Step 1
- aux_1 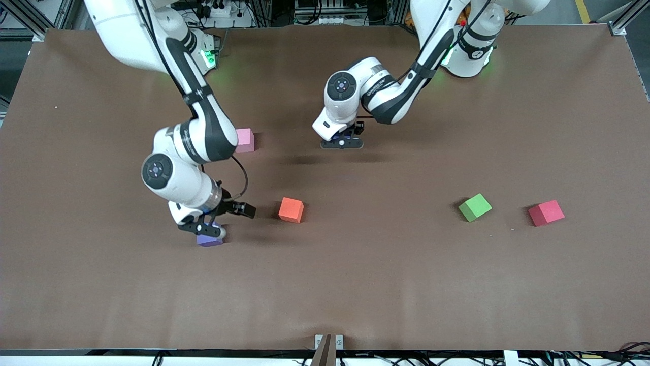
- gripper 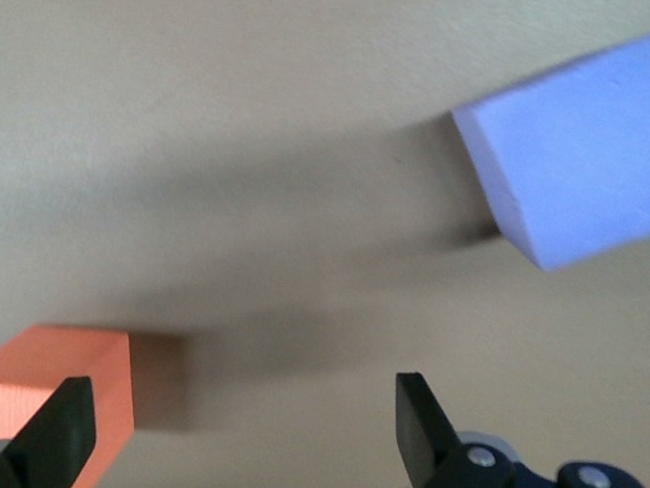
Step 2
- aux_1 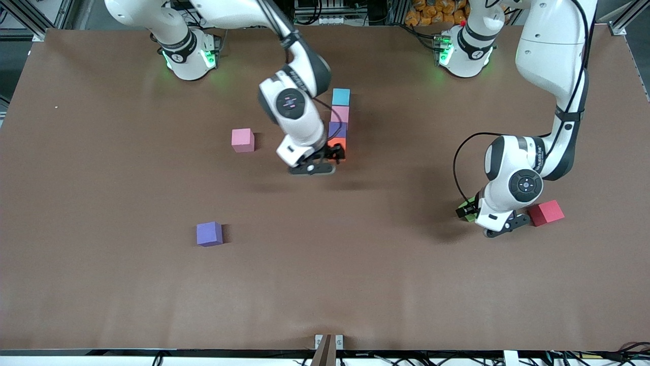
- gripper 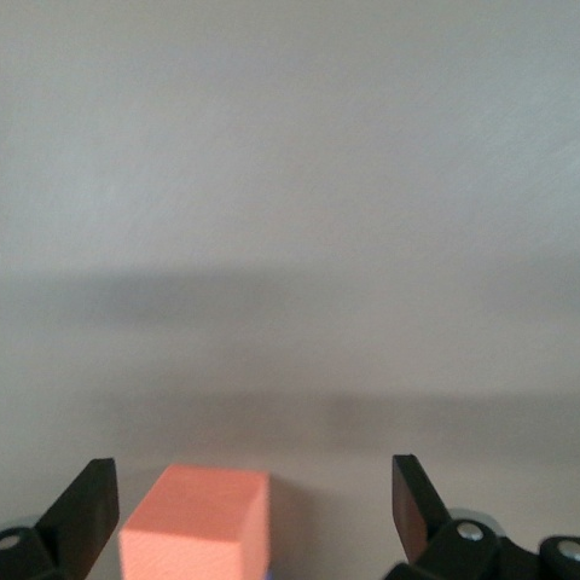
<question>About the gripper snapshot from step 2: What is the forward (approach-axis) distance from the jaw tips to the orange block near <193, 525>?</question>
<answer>2.1 inches</answer>
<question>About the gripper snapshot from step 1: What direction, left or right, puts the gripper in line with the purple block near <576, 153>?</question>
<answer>right</answer>
